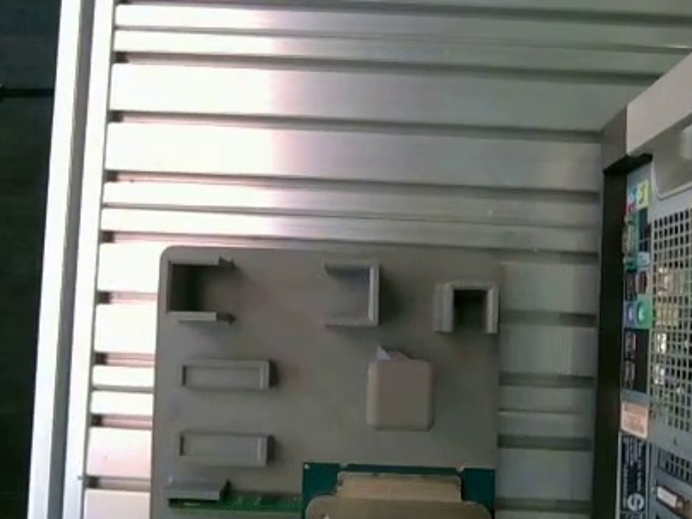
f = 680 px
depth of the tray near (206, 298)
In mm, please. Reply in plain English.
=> Relative to the camera, the tray near (206, 298) sits at a depth of 434 mm.
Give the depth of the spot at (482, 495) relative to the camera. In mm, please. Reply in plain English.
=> The camera depth at the spot at (482, 495) is 164 mm.
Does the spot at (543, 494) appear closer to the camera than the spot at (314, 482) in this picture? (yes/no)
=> No.
